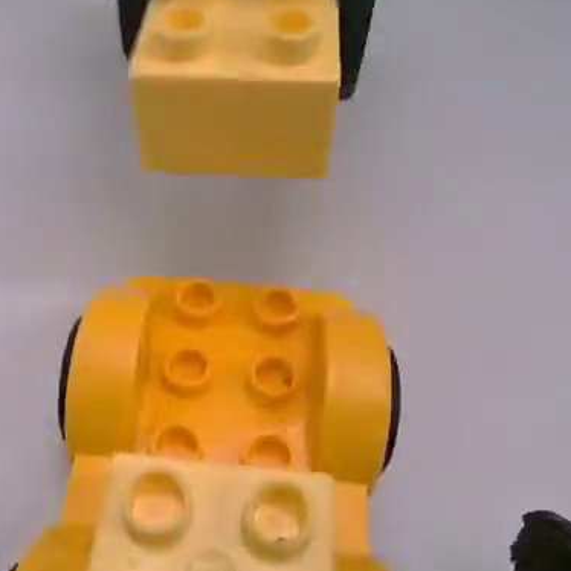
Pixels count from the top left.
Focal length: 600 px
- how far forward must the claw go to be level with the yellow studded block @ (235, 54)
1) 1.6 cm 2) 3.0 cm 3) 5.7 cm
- 2
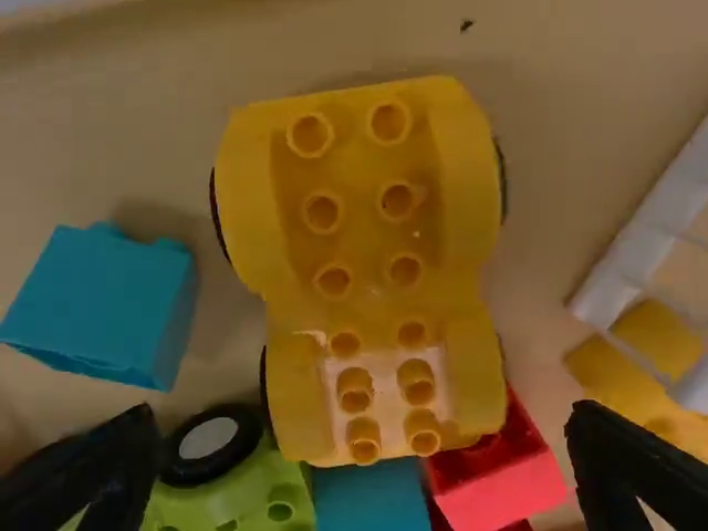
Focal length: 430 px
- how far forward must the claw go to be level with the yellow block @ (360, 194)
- 1.8 cm.
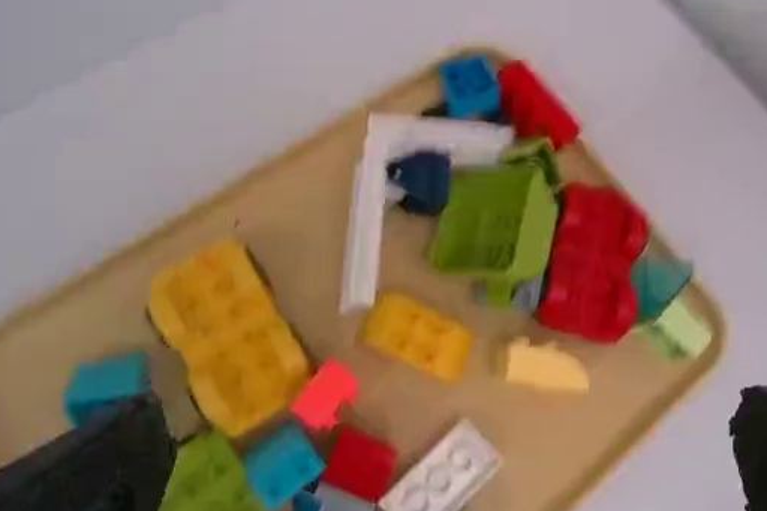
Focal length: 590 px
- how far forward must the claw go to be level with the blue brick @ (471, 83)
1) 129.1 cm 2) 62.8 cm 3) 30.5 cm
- 3
